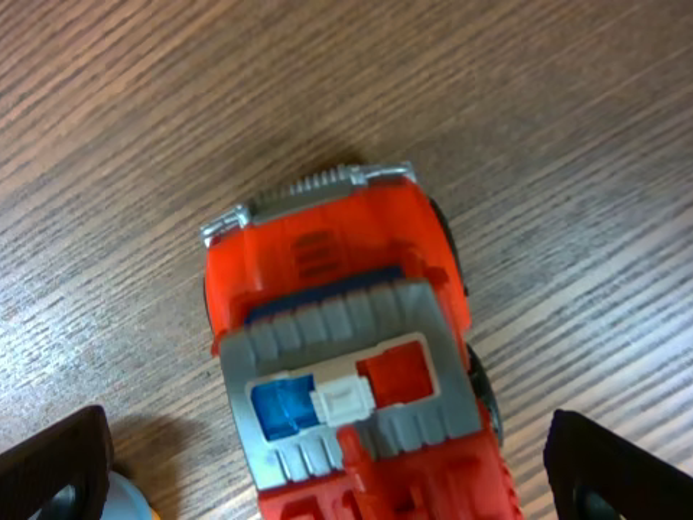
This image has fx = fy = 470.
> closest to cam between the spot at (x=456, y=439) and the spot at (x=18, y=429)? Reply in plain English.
The spot at (x=456, y=439) sits closer.
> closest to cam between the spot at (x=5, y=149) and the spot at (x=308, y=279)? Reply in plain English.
The spot at (x=308, y=279) sits closer.
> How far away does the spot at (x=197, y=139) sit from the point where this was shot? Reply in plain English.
The spot at (x=197, y=139) sits about 14 cm away.
